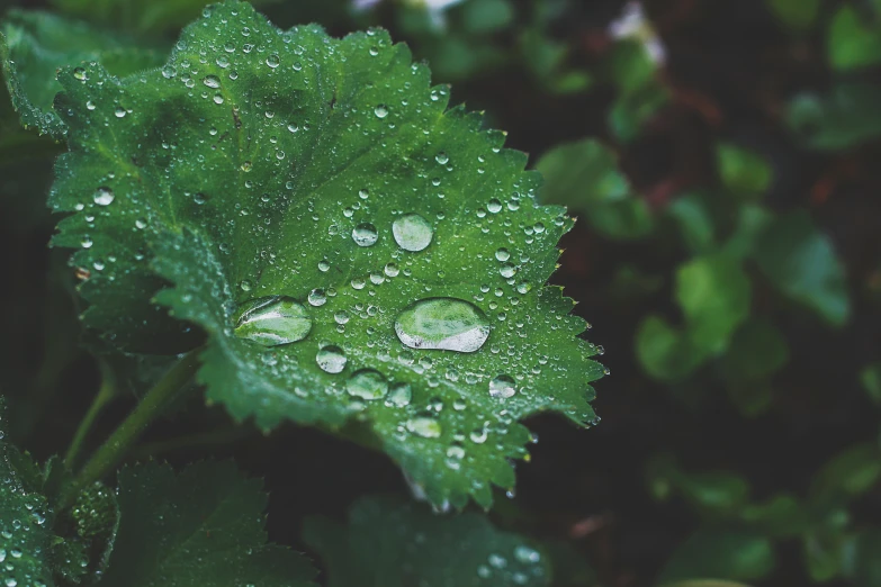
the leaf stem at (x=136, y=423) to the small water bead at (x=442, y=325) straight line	0.045 metres.
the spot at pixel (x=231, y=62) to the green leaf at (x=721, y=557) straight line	0.150 metres.
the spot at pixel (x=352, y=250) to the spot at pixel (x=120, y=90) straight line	0.039 metres.
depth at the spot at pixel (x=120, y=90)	0.164 metres.
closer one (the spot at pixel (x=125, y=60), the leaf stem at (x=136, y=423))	The leaf stem at (x=136, y=423).
